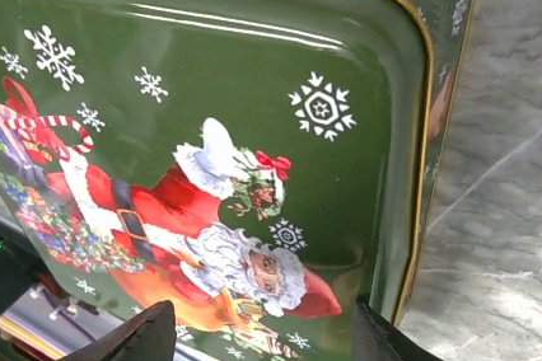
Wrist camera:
Q1. Whether the lid at (181, 102) is to the gripper's right.
A1. Nope

Q2. By how much should the gripper move forward to bring its tips level with the lid at (181, 102)? Use a full sentence.
A2. Measured along the approach axis, the fingertips are short of the lid at (181, 102) by 23 mm.

